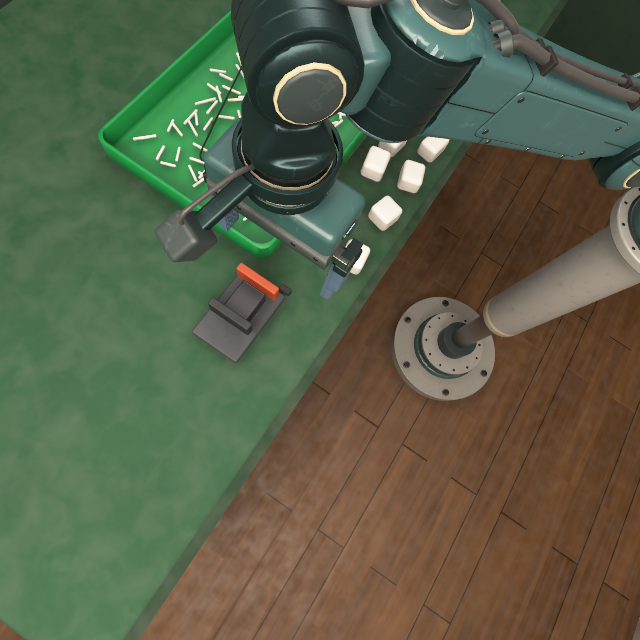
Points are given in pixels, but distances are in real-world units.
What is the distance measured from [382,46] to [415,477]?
4.631 feet

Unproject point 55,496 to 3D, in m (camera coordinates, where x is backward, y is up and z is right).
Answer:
(-0.594, -0.252, -0.378)

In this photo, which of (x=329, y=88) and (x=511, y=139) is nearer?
(x=329, y=88)

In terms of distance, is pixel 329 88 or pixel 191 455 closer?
pixel 329 88

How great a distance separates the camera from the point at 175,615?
1.21 meters

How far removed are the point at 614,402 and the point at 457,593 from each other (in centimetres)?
91.2

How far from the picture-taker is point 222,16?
87.4 centimetres

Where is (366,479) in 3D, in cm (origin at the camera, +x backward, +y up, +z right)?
(-138.2, -53.0, 15.5)

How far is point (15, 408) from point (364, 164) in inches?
27.59

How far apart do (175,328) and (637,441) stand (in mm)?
1710

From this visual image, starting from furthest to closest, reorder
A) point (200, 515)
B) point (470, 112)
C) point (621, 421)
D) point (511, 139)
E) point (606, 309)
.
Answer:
point (606, 309) > point (621, 421) > point (200, 515) > point (511, 139) > point (470, 112)

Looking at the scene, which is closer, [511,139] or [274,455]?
[511,139]

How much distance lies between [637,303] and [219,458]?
1.83 metres

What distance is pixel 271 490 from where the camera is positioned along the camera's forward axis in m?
1.34

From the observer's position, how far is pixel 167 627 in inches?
47.25

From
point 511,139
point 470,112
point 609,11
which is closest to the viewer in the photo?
point 470,112

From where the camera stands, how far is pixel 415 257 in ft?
5.36

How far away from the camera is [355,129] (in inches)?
32.68

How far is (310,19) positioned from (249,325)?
1.612 feet

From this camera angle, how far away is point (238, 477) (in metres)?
0.63

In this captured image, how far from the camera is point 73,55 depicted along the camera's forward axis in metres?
0.80

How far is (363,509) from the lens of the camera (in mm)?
1355

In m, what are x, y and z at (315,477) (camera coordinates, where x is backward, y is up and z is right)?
(-1.364, -0.517, -0.015)
